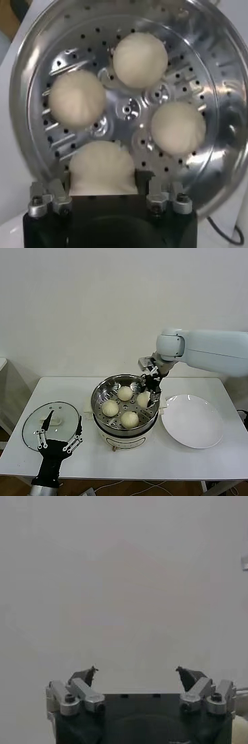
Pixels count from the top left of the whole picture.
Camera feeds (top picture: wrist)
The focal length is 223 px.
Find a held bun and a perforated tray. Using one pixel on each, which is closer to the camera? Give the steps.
Held bun: at (102, 168), depth ≈ 22.5 cm
Perforated tray: at (131, 108), depth ≈ 31.9 cm
Comparison: 22.5 < 31.9
Closer: held bun
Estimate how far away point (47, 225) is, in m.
0.135
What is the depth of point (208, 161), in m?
0.309
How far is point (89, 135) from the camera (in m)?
0.312
